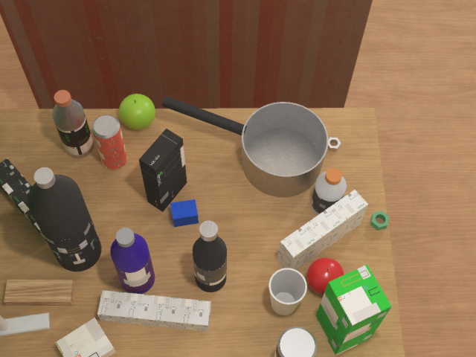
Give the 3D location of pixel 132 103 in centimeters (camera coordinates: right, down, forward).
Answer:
(-21.5, -15.4, 149.1)

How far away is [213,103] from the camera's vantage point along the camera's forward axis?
2.01 m

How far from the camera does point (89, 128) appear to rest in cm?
154.2

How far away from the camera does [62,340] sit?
130.4 centimetres

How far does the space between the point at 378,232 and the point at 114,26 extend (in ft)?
2.57

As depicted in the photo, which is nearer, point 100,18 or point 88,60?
point 100,18

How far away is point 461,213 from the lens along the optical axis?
2.14 meters

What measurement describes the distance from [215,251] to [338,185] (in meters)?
0.28

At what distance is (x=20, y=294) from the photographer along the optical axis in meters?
1.35

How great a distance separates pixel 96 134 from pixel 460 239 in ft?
3.88

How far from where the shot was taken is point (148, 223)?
4.734 ft

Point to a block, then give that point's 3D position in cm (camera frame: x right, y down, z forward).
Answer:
(39, 292), at (-36.7, 21.1, 135.0)

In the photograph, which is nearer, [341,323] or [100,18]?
[341,323]

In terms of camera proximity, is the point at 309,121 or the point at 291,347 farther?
the point at 309,121

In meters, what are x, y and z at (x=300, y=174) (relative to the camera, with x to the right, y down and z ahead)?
(0.118, -0.008, 1.392)

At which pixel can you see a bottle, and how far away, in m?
(210, 258), 1.243 m

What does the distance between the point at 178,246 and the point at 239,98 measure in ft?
2.23

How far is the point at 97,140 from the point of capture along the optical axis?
4.584ft

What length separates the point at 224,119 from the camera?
1.44 meters
